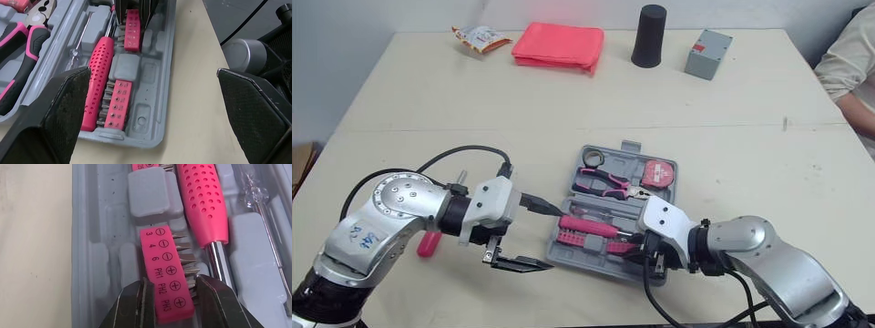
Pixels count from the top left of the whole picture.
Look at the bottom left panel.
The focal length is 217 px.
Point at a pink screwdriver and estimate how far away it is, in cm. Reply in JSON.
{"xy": [199, 187], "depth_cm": 11.7}
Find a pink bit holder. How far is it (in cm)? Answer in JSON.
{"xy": [161, 265], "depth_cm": 10.1}
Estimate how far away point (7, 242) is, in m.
0.155
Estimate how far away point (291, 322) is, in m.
0.097
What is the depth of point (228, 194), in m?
0.125
